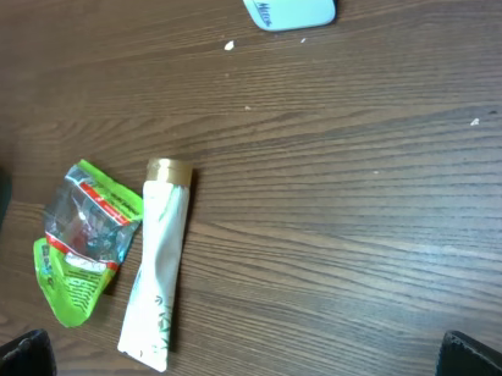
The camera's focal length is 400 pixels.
- How far does the green packet sit from the gripper fingertips, in mm?
- 405 mm
- Does the end effector need a leftward or rightward shift to align with the white tube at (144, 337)?
- left
- Still short of the white tube after the jaws advance 100 mm straight ahead?
- yep
